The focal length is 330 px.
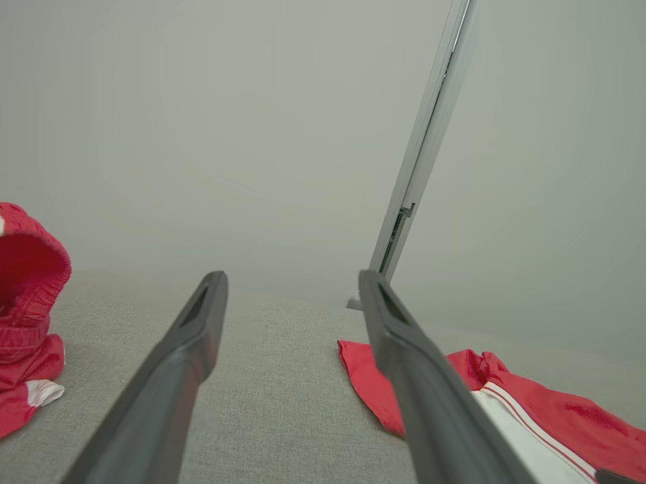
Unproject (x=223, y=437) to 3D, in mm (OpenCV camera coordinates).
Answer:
(-76, 149, 238)

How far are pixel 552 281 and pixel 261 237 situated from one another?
76.8 centimetres

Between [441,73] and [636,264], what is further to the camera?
[636,264]

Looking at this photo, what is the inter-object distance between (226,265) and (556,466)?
2.311 ft

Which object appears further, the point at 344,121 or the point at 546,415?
the point at 344,121

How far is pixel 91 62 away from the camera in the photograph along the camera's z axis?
64.8 centimetres

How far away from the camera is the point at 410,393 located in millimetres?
69

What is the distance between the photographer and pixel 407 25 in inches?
27.04

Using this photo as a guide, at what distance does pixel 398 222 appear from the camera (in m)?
0.83

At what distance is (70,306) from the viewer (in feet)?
1.15

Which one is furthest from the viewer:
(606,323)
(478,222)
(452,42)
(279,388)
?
(606,323)

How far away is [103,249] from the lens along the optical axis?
77.2 cm

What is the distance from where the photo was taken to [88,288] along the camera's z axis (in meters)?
0.40

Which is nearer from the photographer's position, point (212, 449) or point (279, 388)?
point (212, 449)

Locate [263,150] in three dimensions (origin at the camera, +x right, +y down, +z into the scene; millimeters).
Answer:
(-132, -202, 738)

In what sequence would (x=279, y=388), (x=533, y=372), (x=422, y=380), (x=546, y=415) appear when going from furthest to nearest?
(x=533, y=372) → (x=546, y=415) → (x=279, y=388) → (x=422, y=380)

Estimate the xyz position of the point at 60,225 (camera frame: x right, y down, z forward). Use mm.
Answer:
(-629, -41, 743)

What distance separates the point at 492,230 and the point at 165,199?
0.79 metres

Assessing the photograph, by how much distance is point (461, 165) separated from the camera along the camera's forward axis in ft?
2.57

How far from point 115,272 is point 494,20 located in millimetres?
852

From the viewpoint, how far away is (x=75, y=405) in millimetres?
231

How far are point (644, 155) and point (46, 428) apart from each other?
118.1 centimetres

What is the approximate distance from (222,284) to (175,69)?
2.409 feet
